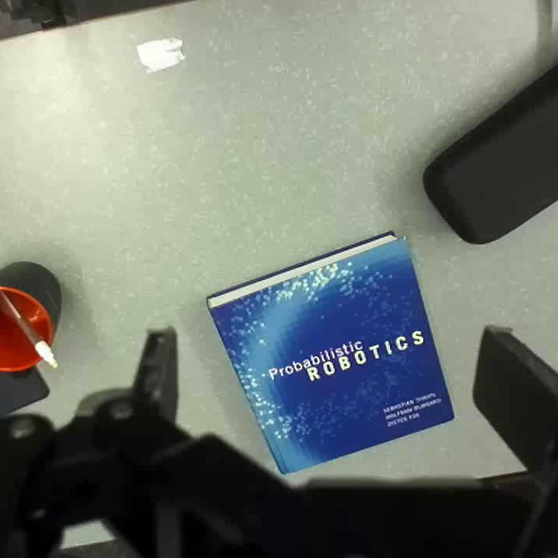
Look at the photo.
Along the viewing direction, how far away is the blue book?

60.2 centimetres

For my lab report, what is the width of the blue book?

20.7 centimetres

